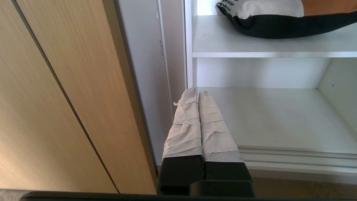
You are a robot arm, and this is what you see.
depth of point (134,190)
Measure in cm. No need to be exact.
81 centimeters.

